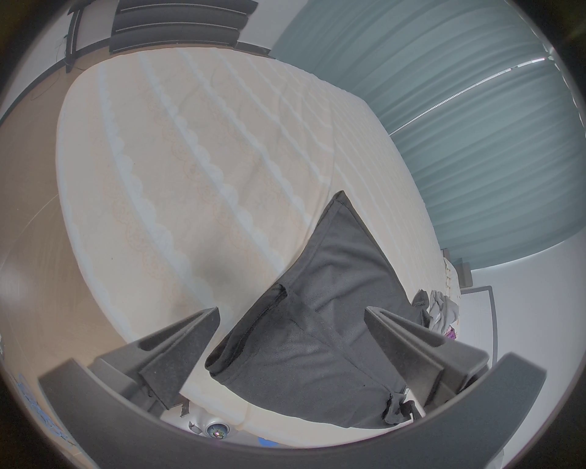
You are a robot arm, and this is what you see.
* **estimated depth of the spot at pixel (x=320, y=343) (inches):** 7
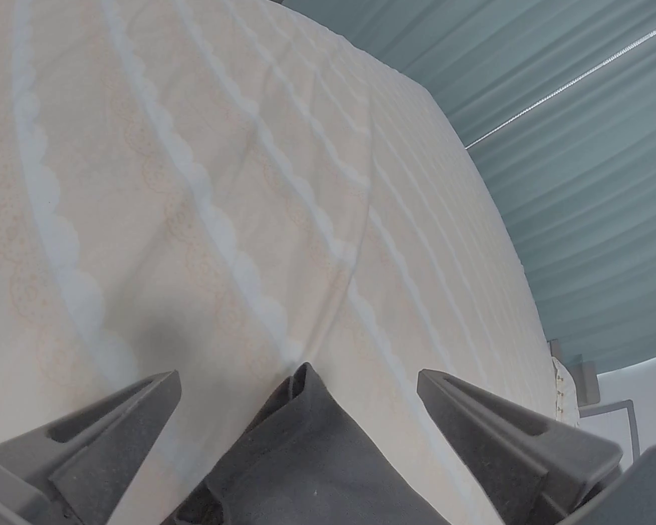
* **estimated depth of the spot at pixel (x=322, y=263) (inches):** 7
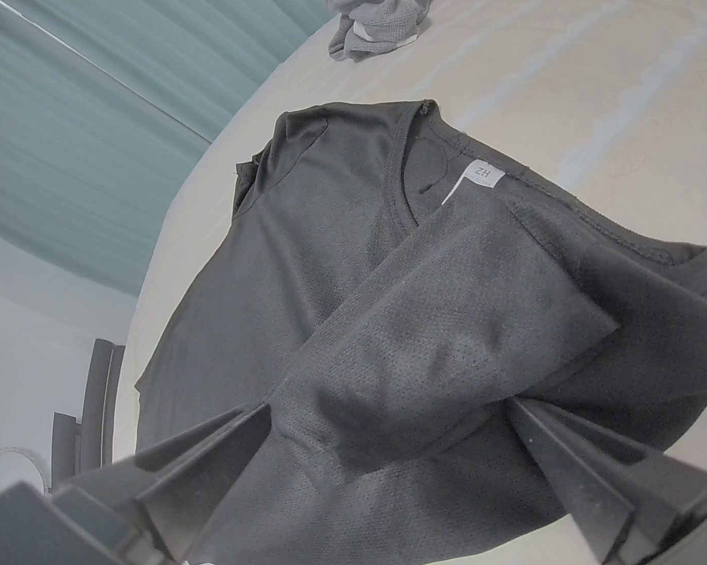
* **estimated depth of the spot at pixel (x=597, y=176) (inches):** 3
